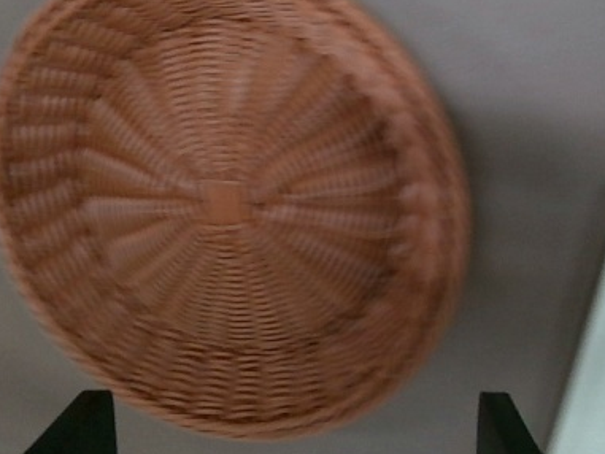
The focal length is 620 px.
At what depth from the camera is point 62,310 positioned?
1.367ft

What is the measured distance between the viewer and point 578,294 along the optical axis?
1.184 feet

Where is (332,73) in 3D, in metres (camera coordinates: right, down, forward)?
(0.018, -0.088, 0.348)

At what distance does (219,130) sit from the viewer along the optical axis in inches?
15.03

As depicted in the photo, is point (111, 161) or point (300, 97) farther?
point (111, 161)

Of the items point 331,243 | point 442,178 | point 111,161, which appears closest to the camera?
point 442,178

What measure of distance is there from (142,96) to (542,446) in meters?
0.344

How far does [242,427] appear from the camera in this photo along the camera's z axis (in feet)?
1.299

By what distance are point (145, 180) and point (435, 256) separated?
0.198 metres

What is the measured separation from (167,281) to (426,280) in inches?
7.20

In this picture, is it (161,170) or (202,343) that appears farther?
(202,343)

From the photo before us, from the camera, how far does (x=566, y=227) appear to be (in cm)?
35.1

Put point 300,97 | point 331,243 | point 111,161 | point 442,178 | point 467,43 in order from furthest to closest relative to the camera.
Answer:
point 111,161
point 331,243
point 300,97
point 467,43
point 442,178

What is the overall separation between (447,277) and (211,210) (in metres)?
0.159

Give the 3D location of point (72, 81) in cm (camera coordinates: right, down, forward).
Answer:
(-13.9, -8.9, 38.1)

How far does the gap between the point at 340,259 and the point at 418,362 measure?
0.080 metres

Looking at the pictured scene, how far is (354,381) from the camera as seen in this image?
0.372 meters

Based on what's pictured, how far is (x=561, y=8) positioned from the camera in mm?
316

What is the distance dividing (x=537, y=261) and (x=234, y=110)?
204 millimetres

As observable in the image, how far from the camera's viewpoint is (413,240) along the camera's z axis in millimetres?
348

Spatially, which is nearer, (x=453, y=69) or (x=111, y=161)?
(x=453, y=69)

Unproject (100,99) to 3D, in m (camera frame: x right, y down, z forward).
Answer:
(-0.127, -0.081, 0.397)

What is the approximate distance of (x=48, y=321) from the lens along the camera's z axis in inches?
16.24
